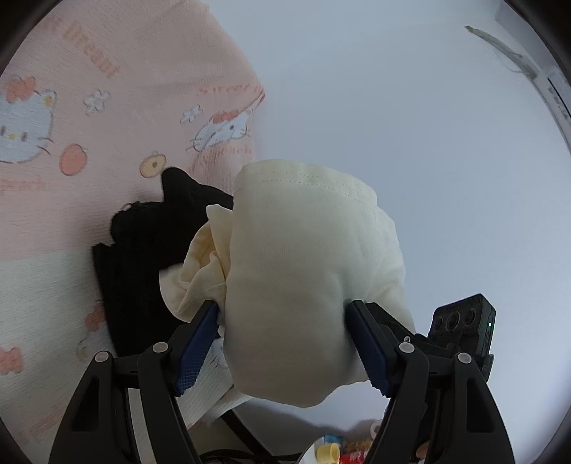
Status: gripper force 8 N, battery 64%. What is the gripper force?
The gripper force is 8 N.
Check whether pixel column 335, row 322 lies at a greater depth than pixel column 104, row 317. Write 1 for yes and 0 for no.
0
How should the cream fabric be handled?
Grip a fold gently
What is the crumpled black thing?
A piece of dark fabric
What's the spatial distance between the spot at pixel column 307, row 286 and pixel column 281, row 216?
around 0.037 meters
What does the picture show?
A black gripper is at a bunched cream cloth, with black fabric and a pink cartoon-print sheet behind it.
